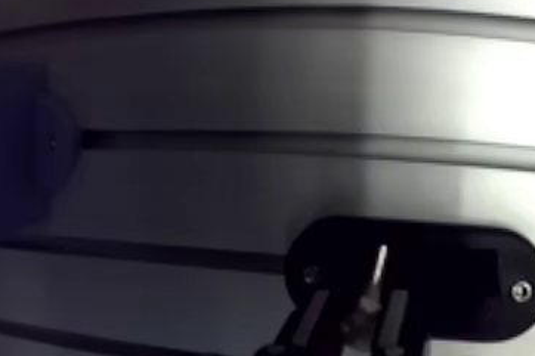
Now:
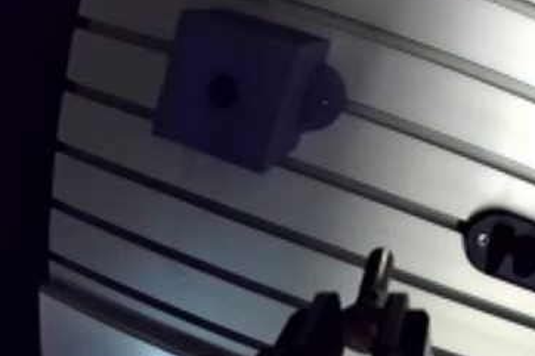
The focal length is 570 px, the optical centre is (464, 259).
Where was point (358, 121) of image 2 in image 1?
[105, 154]
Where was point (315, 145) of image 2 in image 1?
[71, 209]
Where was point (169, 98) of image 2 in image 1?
out of view
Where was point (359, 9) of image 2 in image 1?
[72, 7]
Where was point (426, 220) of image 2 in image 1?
[226, 270]
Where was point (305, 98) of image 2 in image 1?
[23, 145]
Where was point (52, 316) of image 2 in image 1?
out of view
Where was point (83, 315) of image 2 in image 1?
out of view
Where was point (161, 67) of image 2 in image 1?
out of view
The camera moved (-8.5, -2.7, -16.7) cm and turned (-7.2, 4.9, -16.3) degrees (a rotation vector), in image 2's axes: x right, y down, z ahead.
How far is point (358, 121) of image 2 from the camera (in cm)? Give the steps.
Same point in image 1: (105, 154)
Lens distortion: too large to triangulate
Estimated depth: about 35.5 cm
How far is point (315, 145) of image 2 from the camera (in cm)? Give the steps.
Same point in image 1: (71, 209)
Lens distortion: too large to triangulate
Estimated depth: about 36.1 cm
